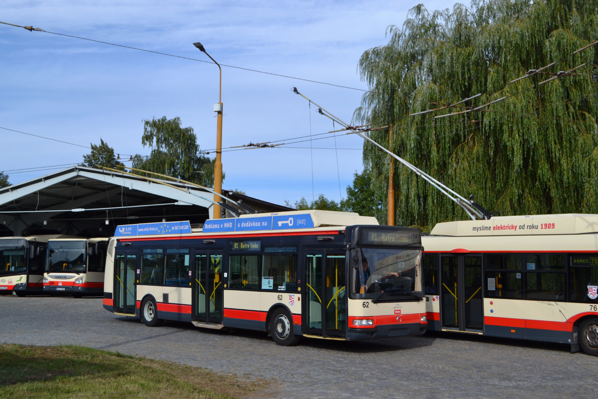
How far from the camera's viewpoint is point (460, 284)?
1428cm

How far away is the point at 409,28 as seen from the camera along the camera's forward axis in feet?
75.7

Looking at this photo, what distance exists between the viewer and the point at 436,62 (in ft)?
69.4

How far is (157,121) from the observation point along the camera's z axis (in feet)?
187

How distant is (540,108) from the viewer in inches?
750

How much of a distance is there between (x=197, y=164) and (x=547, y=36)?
42871mm

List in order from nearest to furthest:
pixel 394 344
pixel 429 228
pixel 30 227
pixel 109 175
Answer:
pixel 394 344
pixel 429 228
pixel 109 175
pixel 30 227

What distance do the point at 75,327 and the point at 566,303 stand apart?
1187 cm

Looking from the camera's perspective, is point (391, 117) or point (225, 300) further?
point (391, 117)

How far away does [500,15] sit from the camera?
2117cm

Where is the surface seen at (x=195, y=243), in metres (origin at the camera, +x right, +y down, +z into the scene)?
(-2.76, 1.16, 15.93)

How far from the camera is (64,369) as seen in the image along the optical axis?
8867mm

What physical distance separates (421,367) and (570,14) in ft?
47.4

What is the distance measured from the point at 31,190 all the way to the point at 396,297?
2744 centimetres

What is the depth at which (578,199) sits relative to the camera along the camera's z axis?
59.8ft

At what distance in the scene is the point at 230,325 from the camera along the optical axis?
47.7 ft

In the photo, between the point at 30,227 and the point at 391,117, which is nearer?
the point at 391,117

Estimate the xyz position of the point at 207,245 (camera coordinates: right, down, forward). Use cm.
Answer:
(-238, 121, 1555)

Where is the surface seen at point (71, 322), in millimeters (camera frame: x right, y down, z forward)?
(-6424, 3489, 16969)

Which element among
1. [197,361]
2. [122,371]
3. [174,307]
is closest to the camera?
[122,371]

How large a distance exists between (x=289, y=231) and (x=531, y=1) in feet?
43.7

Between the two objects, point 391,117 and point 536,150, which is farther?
point 391,117

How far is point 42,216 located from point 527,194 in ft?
111
